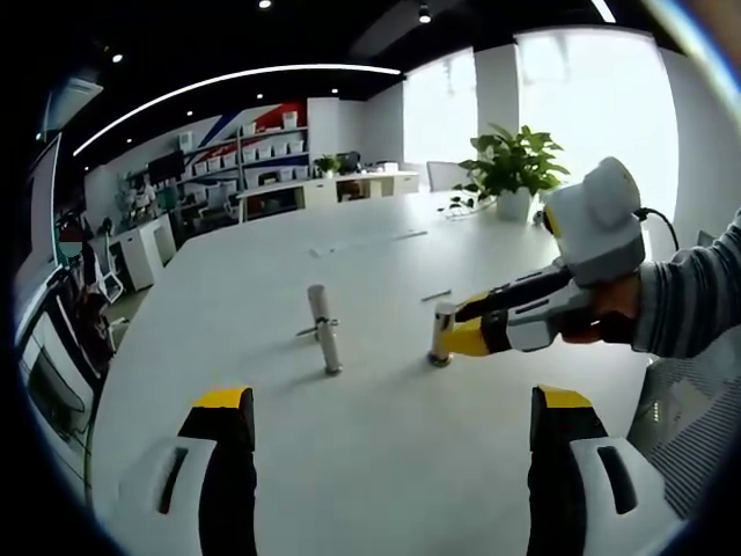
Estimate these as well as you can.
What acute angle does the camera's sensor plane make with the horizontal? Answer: 63 degrees
